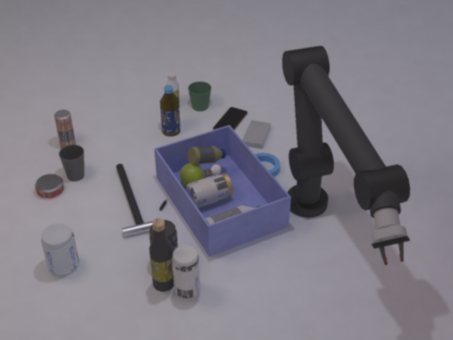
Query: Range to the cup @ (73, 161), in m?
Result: 2.18 metres
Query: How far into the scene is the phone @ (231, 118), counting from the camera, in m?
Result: 2.48 metres
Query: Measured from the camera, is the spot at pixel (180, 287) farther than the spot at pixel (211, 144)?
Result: nope
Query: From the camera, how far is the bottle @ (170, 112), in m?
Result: 2.35 metres
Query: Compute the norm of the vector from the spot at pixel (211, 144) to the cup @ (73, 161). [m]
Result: 0.44 metres
